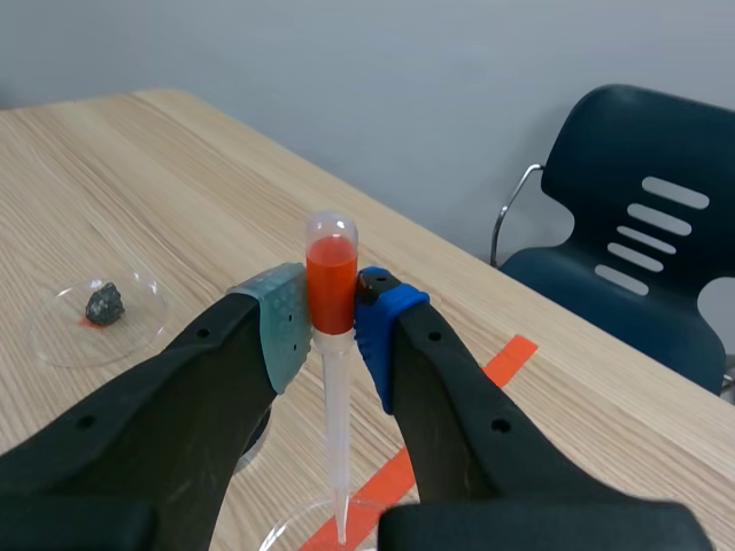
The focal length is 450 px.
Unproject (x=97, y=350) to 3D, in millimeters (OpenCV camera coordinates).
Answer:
(-192, 53, 306)

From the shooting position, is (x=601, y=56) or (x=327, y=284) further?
(x=601, y=56)

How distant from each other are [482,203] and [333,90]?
1.307 feet

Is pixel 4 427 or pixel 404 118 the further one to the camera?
pixel 404 118

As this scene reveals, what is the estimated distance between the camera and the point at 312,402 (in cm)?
29.5

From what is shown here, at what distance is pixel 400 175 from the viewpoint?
1.00m

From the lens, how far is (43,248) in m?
0.38

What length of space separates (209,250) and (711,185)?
79.6 cm

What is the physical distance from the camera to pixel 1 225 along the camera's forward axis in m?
0.40

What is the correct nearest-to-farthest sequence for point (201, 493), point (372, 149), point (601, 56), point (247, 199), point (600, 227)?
point (201, 493)
point (247, 199)
point (601, 56)
point (600, 227)
point (372, 149)

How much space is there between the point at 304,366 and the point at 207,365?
25.0 centimetres

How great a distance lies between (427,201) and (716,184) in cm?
53.2

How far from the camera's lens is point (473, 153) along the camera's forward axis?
0.93 m

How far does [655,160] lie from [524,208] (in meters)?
0.27

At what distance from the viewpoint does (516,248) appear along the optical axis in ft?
3.46

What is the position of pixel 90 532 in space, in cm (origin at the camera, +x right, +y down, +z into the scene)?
(-2.7, 2.5, 4.2)

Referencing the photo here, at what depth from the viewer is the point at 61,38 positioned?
913mm

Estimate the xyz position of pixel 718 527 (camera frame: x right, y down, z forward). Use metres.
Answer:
(0.201, 0.149, 0.260)

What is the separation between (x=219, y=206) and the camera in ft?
1.53

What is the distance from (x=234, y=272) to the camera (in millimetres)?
387

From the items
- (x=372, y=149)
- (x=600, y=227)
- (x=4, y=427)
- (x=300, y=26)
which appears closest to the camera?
(x=4, y=427)

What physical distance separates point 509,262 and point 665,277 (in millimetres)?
300

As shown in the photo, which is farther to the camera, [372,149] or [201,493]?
[372,149]
